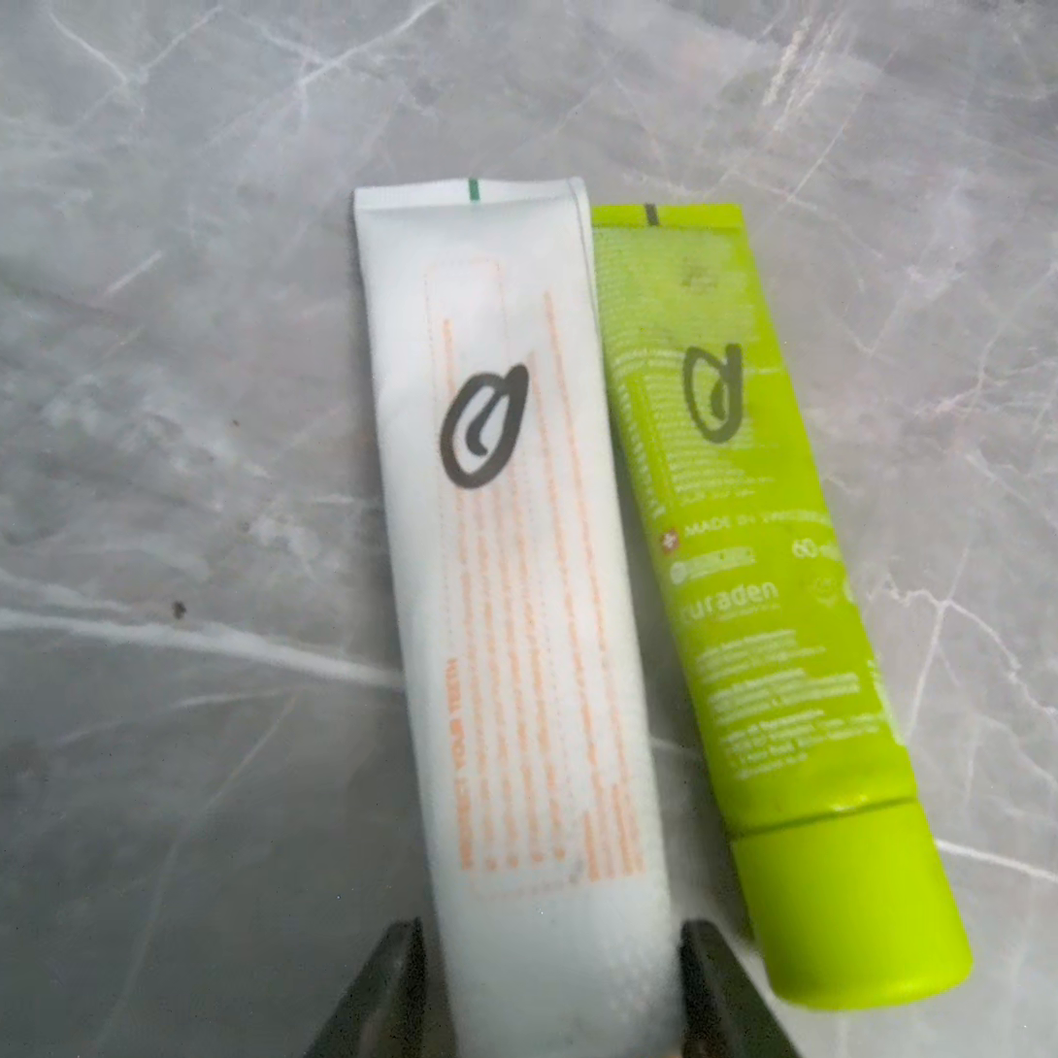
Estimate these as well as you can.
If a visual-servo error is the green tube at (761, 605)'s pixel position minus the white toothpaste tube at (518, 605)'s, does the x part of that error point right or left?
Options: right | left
right
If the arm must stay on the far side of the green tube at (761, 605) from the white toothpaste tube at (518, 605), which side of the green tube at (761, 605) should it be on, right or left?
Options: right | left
right
